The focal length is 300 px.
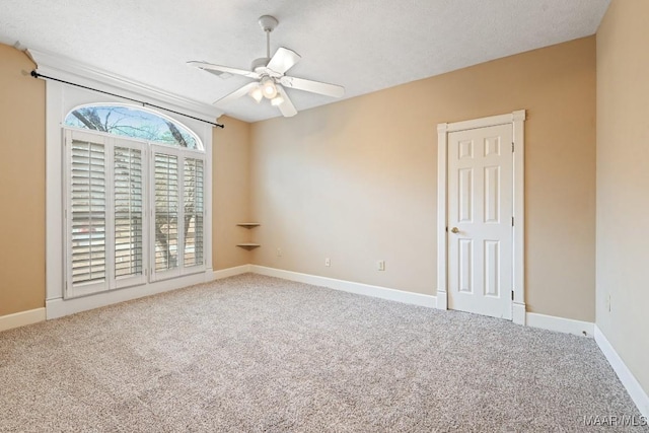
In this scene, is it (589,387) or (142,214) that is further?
(142,214)

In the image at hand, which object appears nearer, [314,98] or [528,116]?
[528,116]

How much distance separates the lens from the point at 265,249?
5211mm

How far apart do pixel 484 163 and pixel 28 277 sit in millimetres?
4859

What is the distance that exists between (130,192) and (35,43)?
166 centimetres

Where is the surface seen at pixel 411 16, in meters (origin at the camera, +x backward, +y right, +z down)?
(-2.40, 0.70, -1.62)

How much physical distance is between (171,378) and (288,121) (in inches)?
154

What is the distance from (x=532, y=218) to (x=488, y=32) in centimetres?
178

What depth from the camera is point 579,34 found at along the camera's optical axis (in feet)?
8.65

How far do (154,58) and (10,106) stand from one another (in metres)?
1.43

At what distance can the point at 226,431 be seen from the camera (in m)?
1.55

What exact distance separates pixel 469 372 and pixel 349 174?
9.14 ft

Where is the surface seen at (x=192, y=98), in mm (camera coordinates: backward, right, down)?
(-4207, -1884, -1675)

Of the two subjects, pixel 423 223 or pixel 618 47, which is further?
pixel 423 223

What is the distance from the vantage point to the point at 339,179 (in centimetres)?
431

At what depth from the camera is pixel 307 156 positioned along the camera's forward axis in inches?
182

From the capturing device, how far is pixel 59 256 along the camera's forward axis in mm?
3176

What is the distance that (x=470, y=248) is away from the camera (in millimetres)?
3270

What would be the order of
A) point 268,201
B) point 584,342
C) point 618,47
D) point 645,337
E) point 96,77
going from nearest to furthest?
point 645,337
point 618,47
point 584,342
point 96,77
point 268,201

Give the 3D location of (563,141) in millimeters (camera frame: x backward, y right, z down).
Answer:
(-2762, 2232, -701)

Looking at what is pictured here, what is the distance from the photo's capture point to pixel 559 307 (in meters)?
2.79

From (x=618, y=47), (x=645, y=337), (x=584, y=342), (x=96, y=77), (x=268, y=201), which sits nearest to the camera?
(x=645, y=337)

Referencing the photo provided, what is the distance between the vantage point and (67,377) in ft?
6.68
